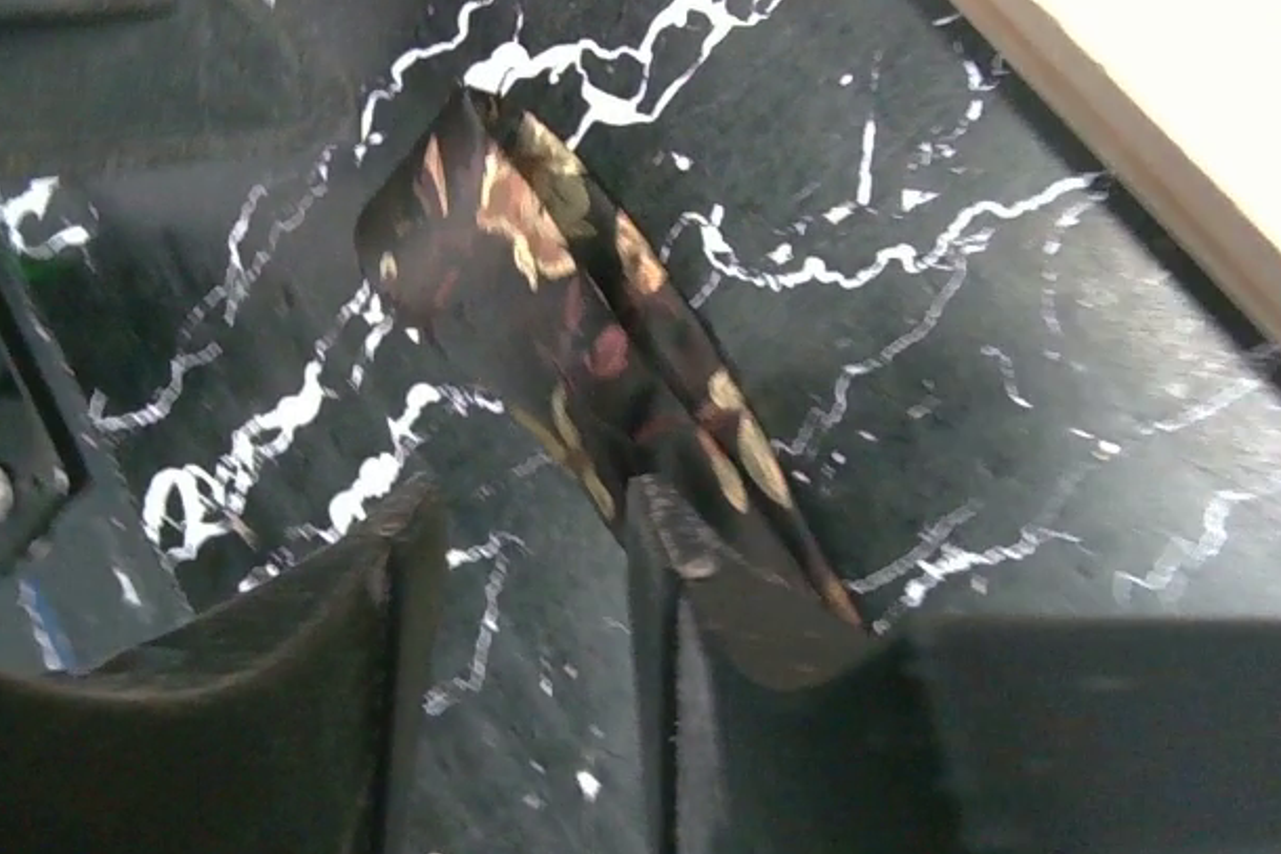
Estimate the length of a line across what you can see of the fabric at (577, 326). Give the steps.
Physical size ≈ 12.8 cm
Edge pixels: (406, 159), (846, 589)
Size in the image = √((846 − 406)² + (589 − 159)²) = 615 px
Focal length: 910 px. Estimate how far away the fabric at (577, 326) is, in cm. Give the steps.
Depth = focal length × physical size ÷ size in the image = 910 × 12.8 ÷ 615 = 18.9 cm
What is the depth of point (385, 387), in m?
0.250
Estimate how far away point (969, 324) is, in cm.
18.2
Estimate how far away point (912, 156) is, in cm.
18.6
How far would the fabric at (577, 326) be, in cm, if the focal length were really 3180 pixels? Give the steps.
Depth = focal length × physical size ÷ size in the image = 3180 × 12.8 ÷ 615 = 66.2 cm
